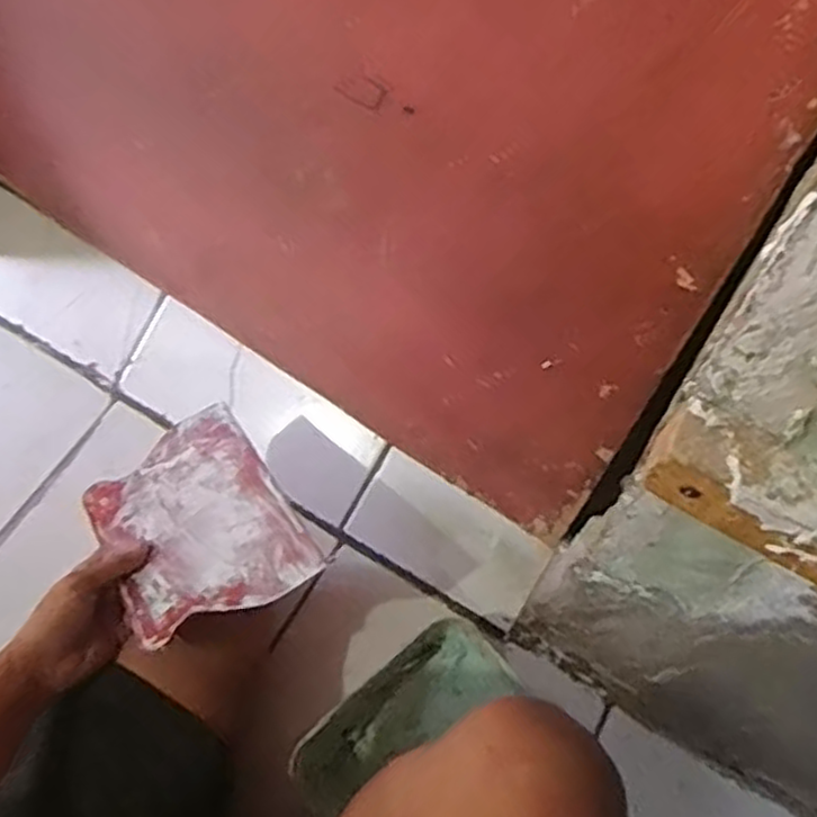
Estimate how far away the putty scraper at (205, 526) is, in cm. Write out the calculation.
Edge pixels: (125, 621), (294, 509)
Real span ≈ 16.4 cm
Apparent span = √((294 - 125)² + (621 - 509)²) = 203 px
Focal length ≈ 800 px
Distance = focal length · real span / apparent span = 800 · 16.4 / 203 = 64.6 cm
